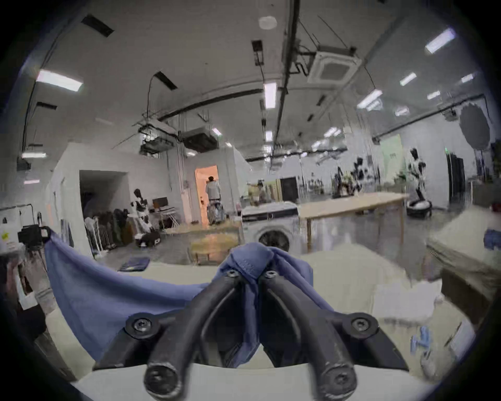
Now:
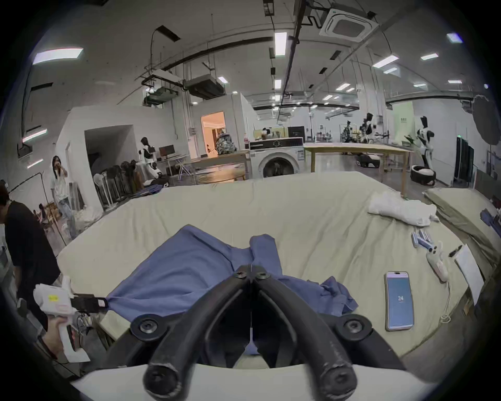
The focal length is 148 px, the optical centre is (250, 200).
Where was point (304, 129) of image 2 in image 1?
[296, 178]
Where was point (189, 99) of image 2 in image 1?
[184, 152]
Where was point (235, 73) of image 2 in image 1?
[228, 125]
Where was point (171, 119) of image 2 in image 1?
[165, 169]
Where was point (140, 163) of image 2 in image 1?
[132, 215]
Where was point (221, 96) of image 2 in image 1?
[215, 150]
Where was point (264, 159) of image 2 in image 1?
[257, 233]
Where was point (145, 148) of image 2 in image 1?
[138, 200]
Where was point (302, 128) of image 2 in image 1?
[294, 178]
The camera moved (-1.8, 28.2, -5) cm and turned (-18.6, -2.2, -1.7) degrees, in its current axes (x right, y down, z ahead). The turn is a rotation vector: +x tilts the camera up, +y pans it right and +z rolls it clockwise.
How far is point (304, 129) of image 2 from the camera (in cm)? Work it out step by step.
Same point in image 1: (296, 178)
Lens distortion: too large to triangulate
Depth by eye ≈ 724.9 cm
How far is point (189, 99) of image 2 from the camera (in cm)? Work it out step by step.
Same point in image 1: (184, 152)
Lens distortion: too large to triangulate
Depth by eye ≈ 543.0 cm
